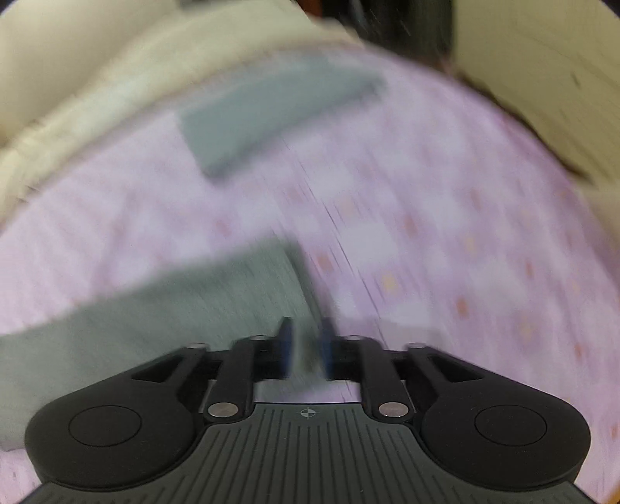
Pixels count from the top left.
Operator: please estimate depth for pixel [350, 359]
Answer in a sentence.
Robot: Pixel [350, 359] appears at a camera distance of 9.0 cm.
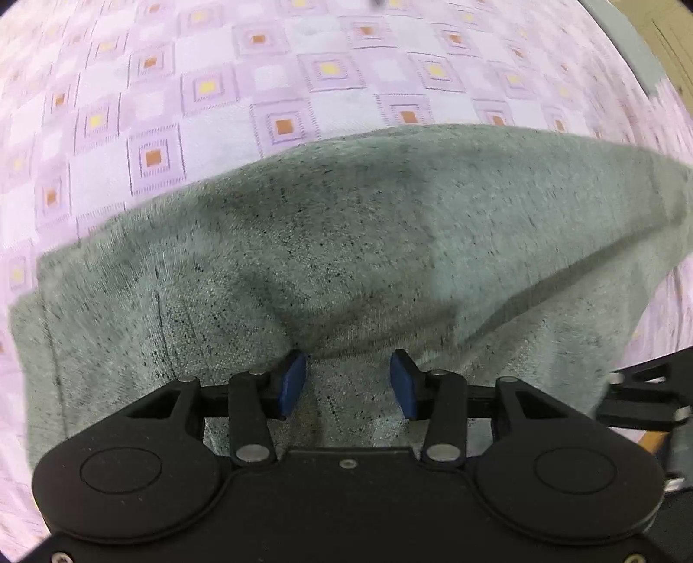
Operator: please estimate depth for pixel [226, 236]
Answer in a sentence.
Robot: Pixel [226, 236] appears at a camera distance of 13.3 cm.
